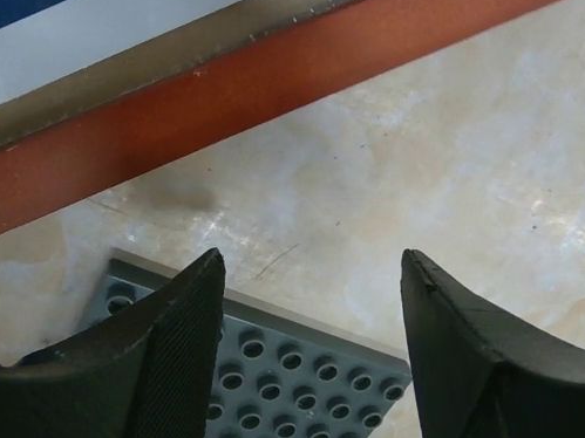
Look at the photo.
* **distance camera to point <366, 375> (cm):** 19.9
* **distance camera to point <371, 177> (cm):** 17.3
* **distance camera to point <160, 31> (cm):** 13.8
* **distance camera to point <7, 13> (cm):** 13.0
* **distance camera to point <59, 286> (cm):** 17.1
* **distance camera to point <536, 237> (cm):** 19.8
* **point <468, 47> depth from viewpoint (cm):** 15.8
